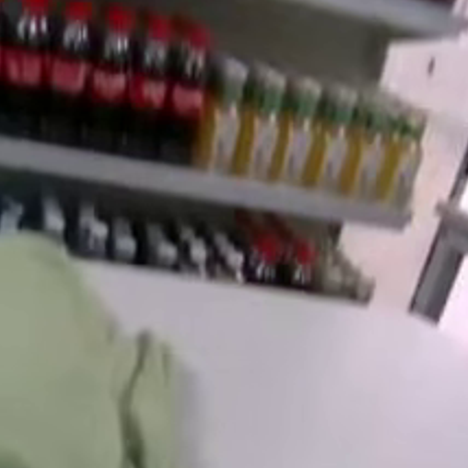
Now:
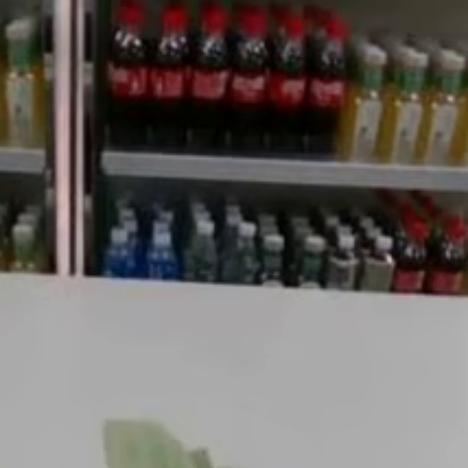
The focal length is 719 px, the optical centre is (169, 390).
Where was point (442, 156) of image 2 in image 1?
[296, 180]
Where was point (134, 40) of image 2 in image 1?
out of view
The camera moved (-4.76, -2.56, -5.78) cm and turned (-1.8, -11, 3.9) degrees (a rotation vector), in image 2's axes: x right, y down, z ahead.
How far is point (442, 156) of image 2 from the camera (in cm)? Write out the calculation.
Same point in image 1: (296, 180)
Lens distortion: small
Corrected for the turn = (296, 180) rotated by (1.8, 11, -3.9) degrees = (431, 130)
Disparity in y = 130 − 156 = -26 px
Pixels from centre = 130 − 390 = -260 px
Depth = (focal length × move down − pixels from centre × move ahead) ÷ disparity = (719 × (-2.56) − (-260) × (-5.78)) ÷ (-26) = (-1840.64 − 1502.8) ÷ (-26) = -3343.44 ÷ (-26) = 128.6 cm
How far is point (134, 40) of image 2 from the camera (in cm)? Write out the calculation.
Same point in image 1: out of view, so can't triangulate
Depth ≈ 121.8 cm
